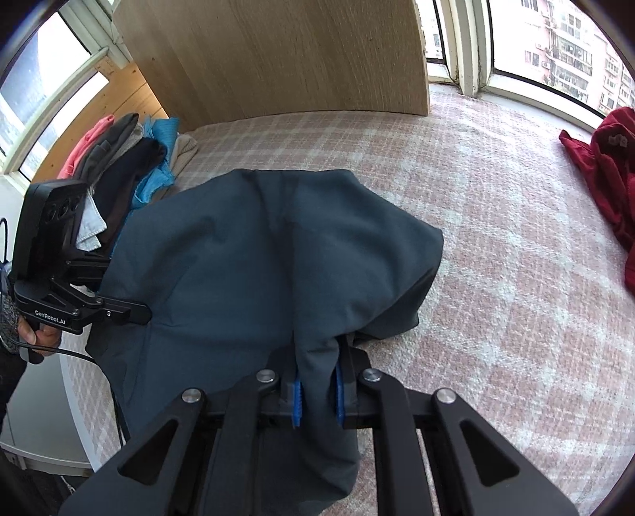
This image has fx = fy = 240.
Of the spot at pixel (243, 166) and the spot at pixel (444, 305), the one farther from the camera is the spot at pixel (243, 166).
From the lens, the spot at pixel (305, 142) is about 0.253 m away.
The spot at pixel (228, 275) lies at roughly 0.147 m from the camera.
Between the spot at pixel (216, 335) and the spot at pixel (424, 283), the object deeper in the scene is the spot at pixel (216, 335).
